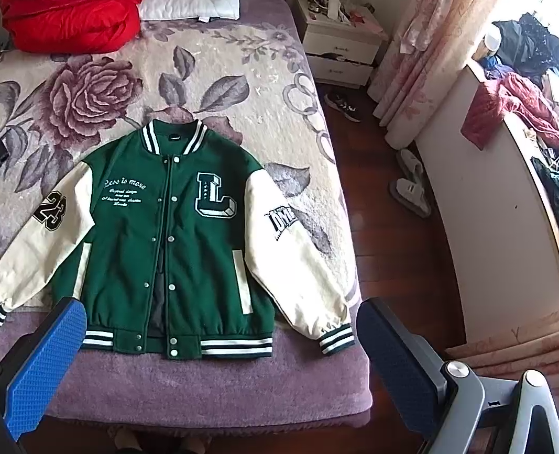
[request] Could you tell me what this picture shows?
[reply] A green and cream varsity jacket is spread out on a bed with a floral cover, beside a dark wooden floor with footwear on it and a gripper's jaws at the bottom edge.
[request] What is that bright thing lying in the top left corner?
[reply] A puffy red bundle of fabric
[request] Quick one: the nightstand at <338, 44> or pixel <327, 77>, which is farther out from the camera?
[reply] pixel <327, 77>
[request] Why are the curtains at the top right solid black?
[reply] They aren't black; they're pinkish and patterned.
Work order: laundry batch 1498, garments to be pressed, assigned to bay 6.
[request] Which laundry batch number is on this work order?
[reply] The work order is for laundry batch 1498.
